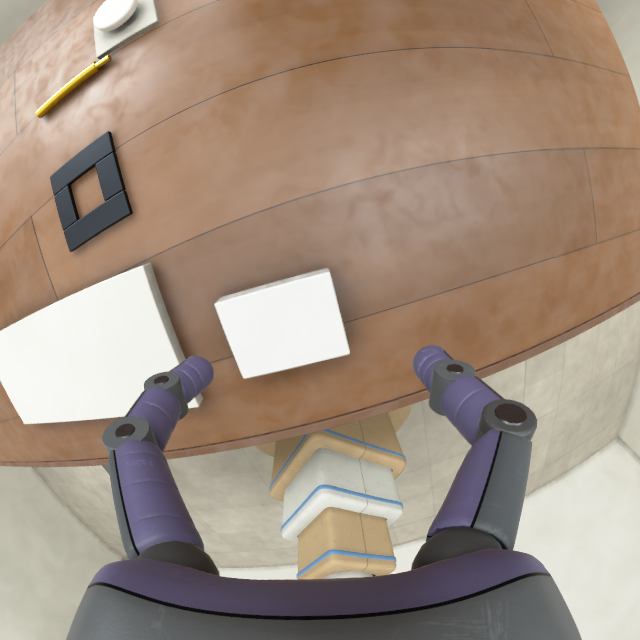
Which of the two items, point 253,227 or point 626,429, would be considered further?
point 626,429

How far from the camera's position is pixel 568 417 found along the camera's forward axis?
1.442 metres

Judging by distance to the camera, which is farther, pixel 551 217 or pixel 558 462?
pixel 558 462

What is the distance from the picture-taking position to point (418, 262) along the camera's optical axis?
306mm

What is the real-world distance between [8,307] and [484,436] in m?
0.601

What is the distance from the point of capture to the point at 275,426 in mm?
373

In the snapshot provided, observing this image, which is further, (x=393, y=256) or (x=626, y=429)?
(x=626, y=429)

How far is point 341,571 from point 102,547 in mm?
3117

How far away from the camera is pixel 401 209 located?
287 mm

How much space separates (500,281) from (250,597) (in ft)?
1.233

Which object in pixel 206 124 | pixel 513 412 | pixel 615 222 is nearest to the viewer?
pixel 513 412

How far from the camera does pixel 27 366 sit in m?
0.315

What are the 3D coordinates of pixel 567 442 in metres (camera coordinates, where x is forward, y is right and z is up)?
(1.534, 1.797, -0.889)

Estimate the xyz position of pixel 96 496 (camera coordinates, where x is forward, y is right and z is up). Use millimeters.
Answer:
(1585, -1726, -1363)

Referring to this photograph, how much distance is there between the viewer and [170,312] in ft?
1.037

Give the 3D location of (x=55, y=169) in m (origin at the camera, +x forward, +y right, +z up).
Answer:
(0.244, -0.339, 0.193)

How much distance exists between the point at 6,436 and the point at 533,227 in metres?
1.100

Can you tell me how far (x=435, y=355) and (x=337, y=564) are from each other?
2.011 ft

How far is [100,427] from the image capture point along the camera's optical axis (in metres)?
0.376

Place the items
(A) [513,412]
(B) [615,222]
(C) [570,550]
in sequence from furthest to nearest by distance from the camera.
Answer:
(C) [570,550], (B) [615,222], (A) [513,412]

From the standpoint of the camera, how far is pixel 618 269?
1.023 ft

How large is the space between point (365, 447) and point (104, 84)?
3.096ft

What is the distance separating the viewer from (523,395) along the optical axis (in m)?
1.338
